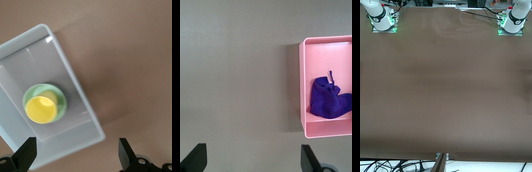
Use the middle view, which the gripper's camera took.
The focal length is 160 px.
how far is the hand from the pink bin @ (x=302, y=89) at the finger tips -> Around 0.410 m.
